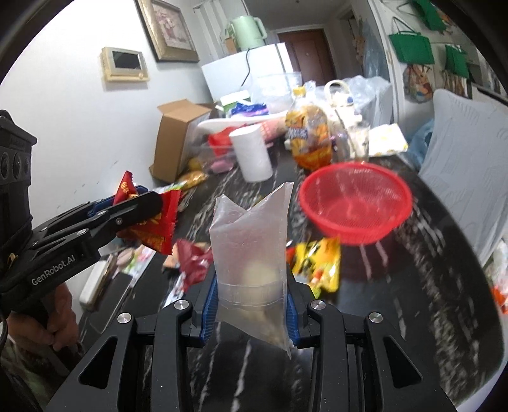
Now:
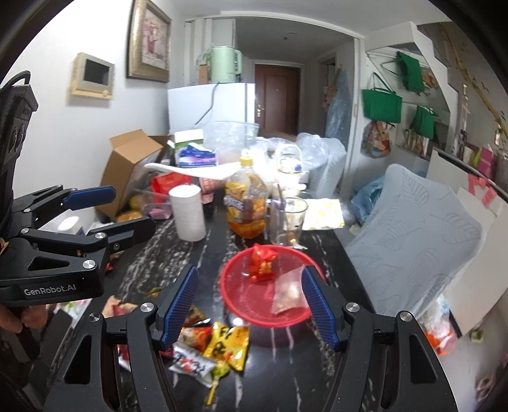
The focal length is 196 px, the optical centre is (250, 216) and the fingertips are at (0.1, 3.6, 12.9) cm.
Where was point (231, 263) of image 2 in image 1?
[307, 180]
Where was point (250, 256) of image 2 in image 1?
[324, 174]
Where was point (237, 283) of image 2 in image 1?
[316, 199]
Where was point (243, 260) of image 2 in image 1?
[318, 178]
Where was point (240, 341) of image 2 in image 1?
[331, 256]
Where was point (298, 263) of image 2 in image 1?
[375, 176]
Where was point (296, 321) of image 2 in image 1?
[387, 230]
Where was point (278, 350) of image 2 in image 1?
[373, 269]
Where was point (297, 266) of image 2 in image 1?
[374, 178]
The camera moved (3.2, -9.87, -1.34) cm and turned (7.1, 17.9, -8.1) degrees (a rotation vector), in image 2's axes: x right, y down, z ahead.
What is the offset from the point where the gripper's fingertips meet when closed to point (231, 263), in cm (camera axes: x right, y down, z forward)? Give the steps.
Match in image 1: (307, 180)
Lens distortion: small
Corrected for the turn = (307, 180) rotated by (-7.1, -17.9, 8.1) degrees = (247, 209)
Parallax in y = 209 - 263 = -54 px
Pixels from centre = 209 - 216 = -7 px
Depth = (focal length · move down - pixels from centre · move ahead) / parallax = (196 · (-9.87) - (-7) · (-1.34)) / (-54) = (-1934.52 - 9.38) / (-54) = -1943.9 / (-54) = 36.0 cm
Right of the camera ≈ -3.4 cm
Down from the camera ≈ 8.9 cm
Offset = (right, down, depth) - fingertips = (-3.4, 8.9, 36.0) - (0.1, 3.6, 12.9) = (-3.5, 5.3, 23.1) cm
Between the fingers? no
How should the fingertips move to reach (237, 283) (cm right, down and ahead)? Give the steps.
Match in image 1: (316, 199)
Lens distortion: small
Corrected for the turn = (316, 199) rotated by (-7.1, -17.9, 8.1) degrees = (252, 228)
Parallax in y = 228 - 283 = -55 px
Pixels from centre = 228 - 216 = 12 px
Depth = (focal length · move down - pixels from centre · move ahead) / parallax = (196 · (-9.87) - 12 · (-1.34)) / (-55) = (-1934.52 - (-16.08)) / (-55) = -1918.44 / (-55) = 34.9 cm
Right of the camera ≈ -2.4 cm
Down from the camera ≈ 12.4 cm
Offset = (right, down, depth) - fingertips = (-2.4, 12.4, 34.9) - (0.1, 3.6, 12.9) = (-2.5, 8.8, 22.0) cm
Between the fingers? no
